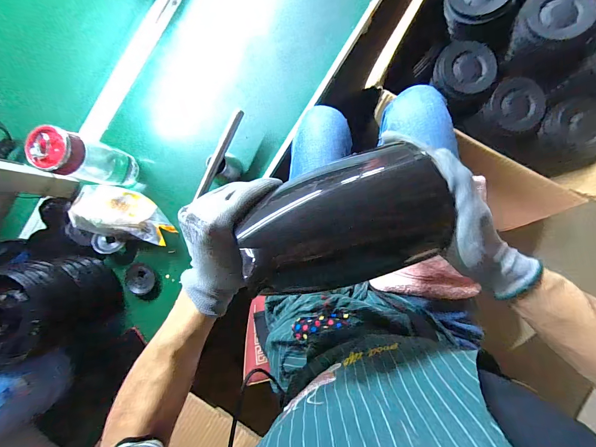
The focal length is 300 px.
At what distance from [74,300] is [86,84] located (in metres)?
0.64

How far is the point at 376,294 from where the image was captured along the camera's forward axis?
0.51 metres

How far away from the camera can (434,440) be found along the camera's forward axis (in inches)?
8.45

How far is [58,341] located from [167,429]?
0.34m

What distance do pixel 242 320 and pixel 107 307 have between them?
0.956ft

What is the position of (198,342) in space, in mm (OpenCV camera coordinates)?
(-108, 129, 321)

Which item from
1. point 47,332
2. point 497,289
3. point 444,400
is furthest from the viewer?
point 47,332

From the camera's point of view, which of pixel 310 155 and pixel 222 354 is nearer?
pixel 310 155

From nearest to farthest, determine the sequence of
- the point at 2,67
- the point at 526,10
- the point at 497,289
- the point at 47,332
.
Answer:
the point at 497,289, the point at 47,332, the point at 526,10, the point at 2,67

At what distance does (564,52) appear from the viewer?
56.6 cm

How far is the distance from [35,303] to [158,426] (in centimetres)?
30.8

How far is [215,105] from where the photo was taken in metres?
0.66

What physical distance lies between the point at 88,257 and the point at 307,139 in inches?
18.57

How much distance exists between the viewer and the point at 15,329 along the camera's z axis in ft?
1.45

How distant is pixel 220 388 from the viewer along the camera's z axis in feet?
2.25

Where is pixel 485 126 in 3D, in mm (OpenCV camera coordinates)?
(399, -208, 636)

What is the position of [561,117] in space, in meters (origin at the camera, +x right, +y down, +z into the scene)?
(0.526, -0.212, 0.596)

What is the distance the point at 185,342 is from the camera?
0.30 m

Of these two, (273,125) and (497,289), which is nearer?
(497,289)

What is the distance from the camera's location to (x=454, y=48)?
1.965 ft

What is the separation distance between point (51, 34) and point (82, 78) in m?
0.12

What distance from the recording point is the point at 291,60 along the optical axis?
22.75 inches

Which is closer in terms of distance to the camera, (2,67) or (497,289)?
(497,289)
